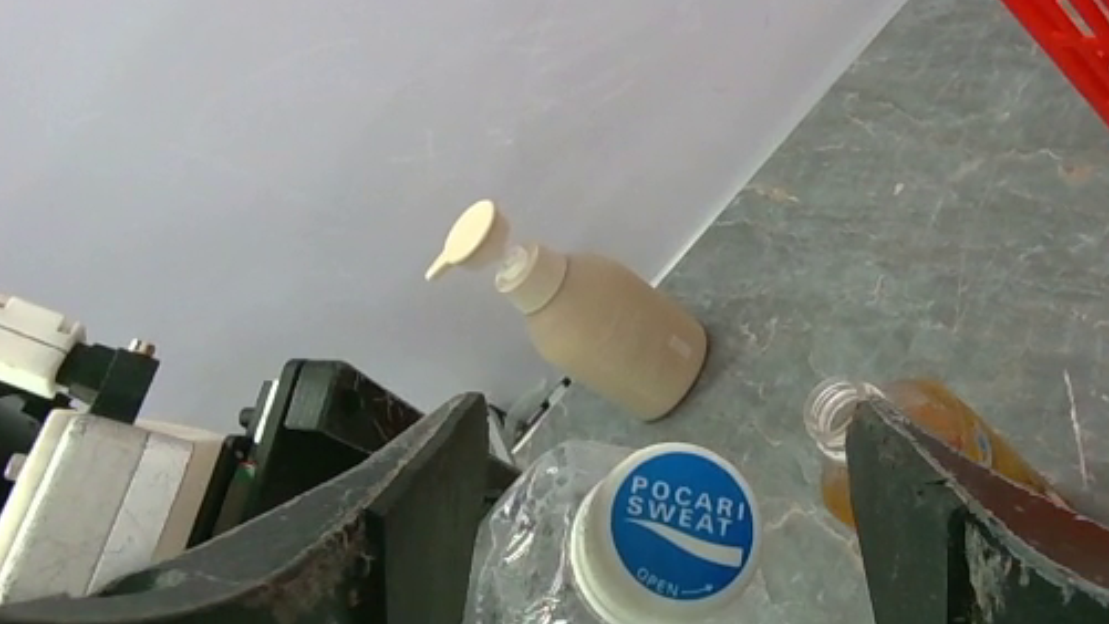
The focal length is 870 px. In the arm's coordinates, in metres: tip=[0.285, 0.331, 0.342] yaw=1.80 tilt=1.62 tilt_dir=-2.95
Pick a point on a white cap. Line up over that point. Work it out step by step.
White cap: at (665, 541)
Going straight down, the gripper lands at: (692, 434)
Gap right in the picture ~ -0.005 m
Gap up in the picture ~ -0.018 m
Picture right, in the arm's axes = (cos(yaw), sin(yaw)) = (cos(1.80), sin(1.80)) = (-0.227, 0.974)
Picture up, in the arm's axes = (-sin(yaw), cos(yaw)) = (-0.974, -0.227)
Move = gap right * picture right + gap up * picture up = -0.005 * (-0.227, 0.974) + (-0.018) * (-0.974, -0.227) = (0.019, -0.001) m
New position = tip + move = (0.285, 0.331) + (0.019, -0.001) = (0.304, 0.330) m
Length of the move = sqrt(0.019**2 + (-0.001)**2) = 0.019 m
Lined up before moving (within 0.02 m)? 0.019 < 0.02, so yes
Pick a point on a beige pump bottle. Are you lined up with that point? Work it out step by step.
Beige pump bottle: at (600, 321)
Going straight down, the gripper lands at: (692, 434)
Gap right in the picture ~ -0.234 m
Gap up in the picture ~ 0.310 m
Picture right, in the arm's axes = (cos(yaw), sin(yaw)) = (cos(1.80), sin(1.80)) = (-0.227, 0.974)
Picture up, in the arm's axes = (-sin(yaw), cos(yaw)) = (-0.974, -0.227)
Move = gap right * picture right + gap up * picture up = -0.234 * (-0.227, 0.974) + 0.310 * (-0.974, -0.227) = (-0.249, -0.298) m
New position = tip + move = (0.285, 0.331) + (-0.249, -0.298) = (0.036, 0.033) m
Length of the move = sqrt((-0.249)**2 + (-0.298)**2) = 0.388 m
Lined up (within 0.02 m)? 0.388 >= 0.02, so no
